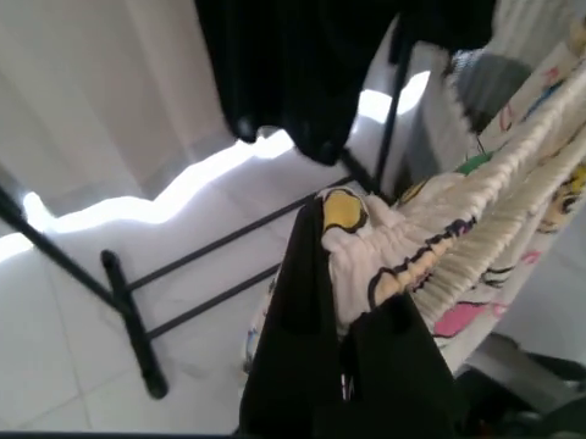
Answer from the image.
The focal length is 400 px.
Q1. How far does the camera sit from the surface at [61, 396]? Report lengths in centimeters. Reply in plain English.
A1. I'd say 84.0 centimetres.

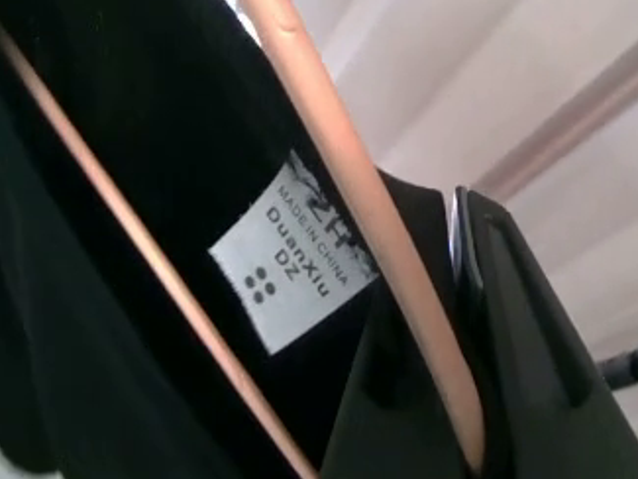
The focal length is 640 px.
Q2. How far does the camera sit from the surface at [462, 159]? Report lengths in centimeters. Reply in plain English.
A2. I'd say 108.0 centimetres.

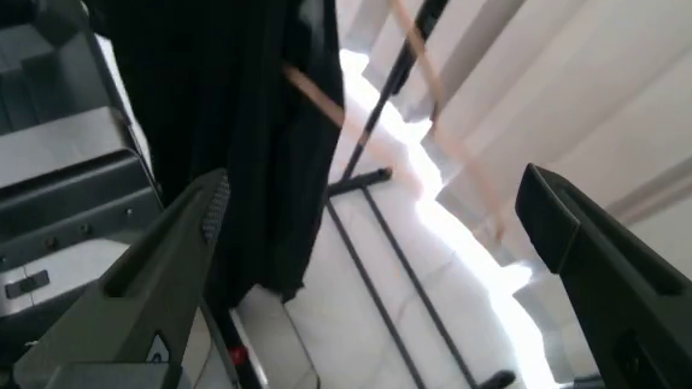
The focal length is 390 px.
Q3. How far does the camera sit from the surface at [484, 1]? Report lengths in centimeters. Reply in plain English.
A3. I'd say 107.5 centimetres.

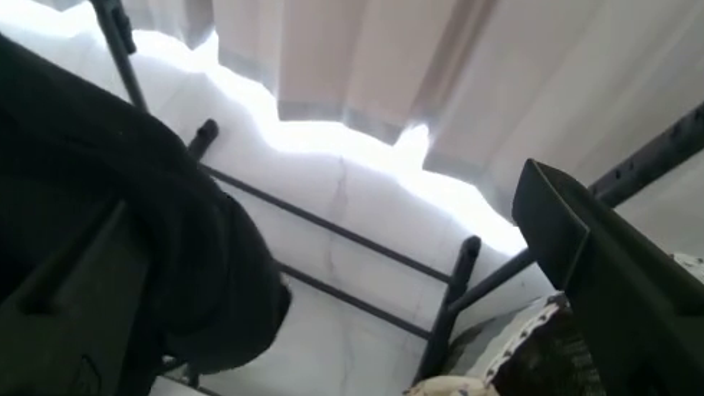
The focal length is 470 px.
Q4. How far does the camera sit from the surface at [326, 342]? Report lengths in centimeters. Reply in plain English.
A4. I'd say 98.2 centimetres.

